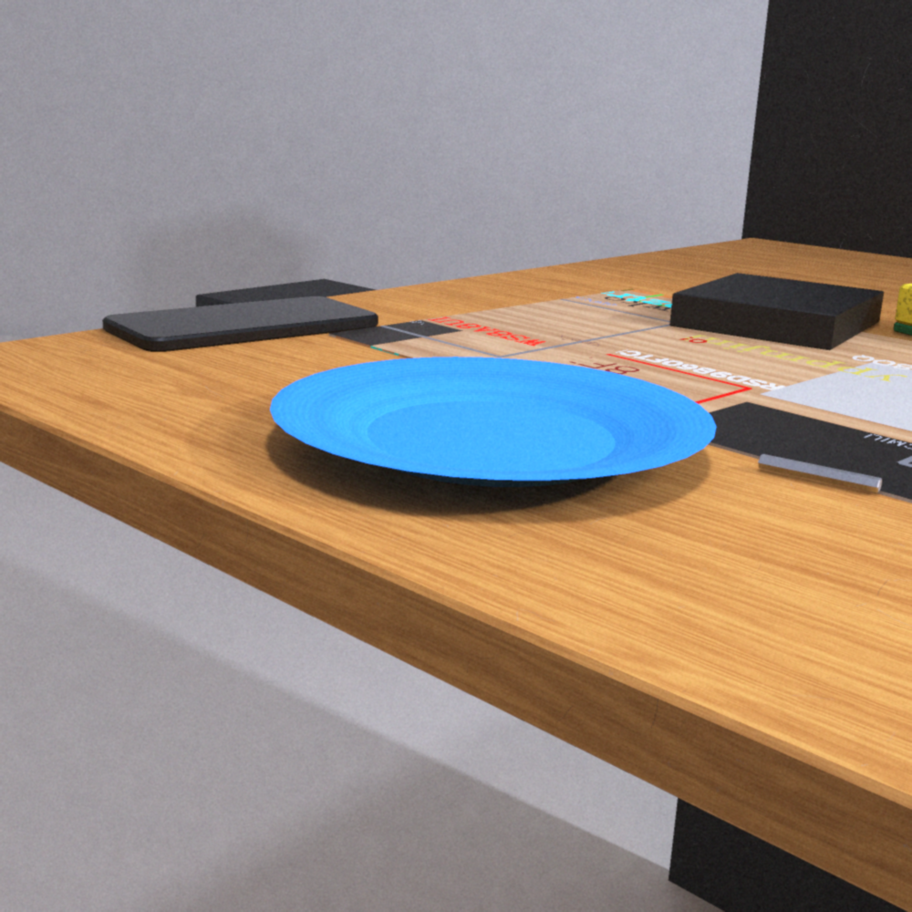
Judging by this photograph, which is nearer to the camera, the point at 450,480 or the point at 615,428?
the point at 450,480

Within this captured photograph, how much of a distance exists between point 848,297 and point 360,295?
32.8 cm

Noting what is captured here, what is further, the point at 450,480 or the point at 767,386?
the point at 767,386

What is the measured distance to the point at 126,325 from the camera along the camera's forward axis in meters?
0.648

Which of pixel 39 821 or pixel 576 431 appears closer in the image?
pixel 576 431

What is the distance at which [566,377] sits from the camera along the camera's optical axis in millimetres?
546

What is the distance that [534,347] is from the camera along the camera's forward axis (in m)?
0.666

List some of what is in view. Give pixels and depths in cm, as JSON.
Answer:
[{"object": "phone", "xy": [236, 323], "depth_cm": 66.4}]

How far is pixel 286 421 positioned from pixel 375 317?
0.263 m

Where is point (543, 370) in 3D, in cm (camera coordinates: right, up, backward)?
(4.2, 4.1, -55.4)

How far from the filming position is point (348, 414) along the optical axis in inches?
19.27

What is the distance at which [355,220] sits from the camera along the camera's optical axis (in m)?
3.869

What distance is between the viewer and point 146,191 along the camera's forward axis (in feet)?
13.162

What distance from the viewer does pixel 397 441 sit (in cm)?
46.8

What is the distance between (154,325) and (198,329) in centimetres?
2.7

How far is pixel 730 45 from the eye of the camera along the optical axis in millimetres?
3444

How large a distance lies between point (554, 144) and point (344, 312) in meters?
3.098

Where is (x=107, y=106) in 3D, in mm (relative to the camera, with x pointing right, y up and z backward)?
(-1199, 1202, -3952)
